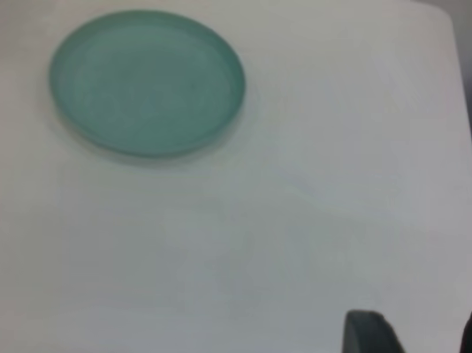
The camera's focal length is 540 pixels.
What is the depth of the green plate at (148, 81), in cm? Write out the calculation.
Real size ≈ 20.8 cm
Edges: (49, 84), (245, 84)
Apparent size = 245 − 49 = 196 px
Depth = focal length × real size ÷ apparent size = 540 × 20.8 ÷ 196 = 57.3 cm
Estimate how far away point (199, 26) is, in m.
0.626
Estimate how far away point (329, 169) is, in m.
0.550
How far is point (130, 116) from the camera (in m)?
0.559
